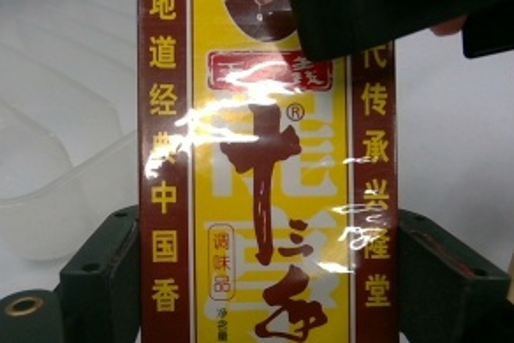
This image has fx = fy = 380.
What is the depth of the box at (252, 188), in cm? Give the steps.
Real size ≈ 5.3 cm
Endpoints: (141, 191), (396, 186)
Apparent size = sqrt((396 - 141)^2 + (191 - 186)^2) = 255 px
Distance = focal length * real size / apparent size = 380 * 5.3 / 255 = 7.9 cm
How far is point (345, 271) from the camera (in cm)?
8.0
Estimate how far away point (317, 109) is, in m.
0.079
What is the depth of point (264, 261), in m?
0.079
